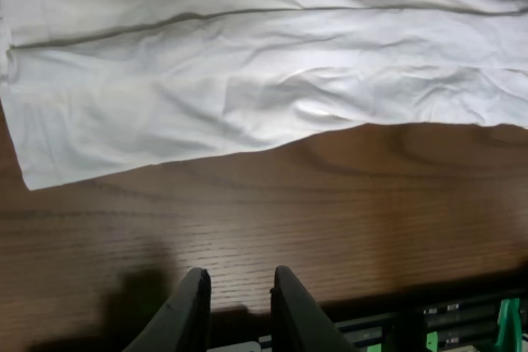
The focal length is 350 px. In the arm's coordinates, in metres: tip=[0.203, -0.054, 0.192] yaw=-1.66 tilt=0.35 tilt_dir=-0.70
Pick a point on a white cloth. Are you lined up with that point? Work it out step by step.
White cloth: pixel (185, 88)
Spot straight below the gripper: (182, 161)
Offset right in the picture: about 0.003 m
Offset up in the picture: about 0.057 m
Picture right, in the arm's axes = (cos(yaw), sin(yaw)) = (cos(-1.66), sin(-1.66)) = (-0.089, -0.996)
Picture up, in the arm's axes = (-sin(yaw), cos(yaw)) = (0.996, -0.089)
Move = offset right * picture right + offset up * picture up = 0.003 * (-0.089, -0.996) + 0.057 * (0.996, -0.089) = (0.057, -0.008) m
Goal = tip + move = (0.203, -0.054) + (0.057, -0.008) = (0.260, -0.062) m
Distance to move = sqrt(0.057^2 + (-0.008)^2) = 0.058 m
Lined up (within 0.02 m)? 0.058 >= 0.02, so no
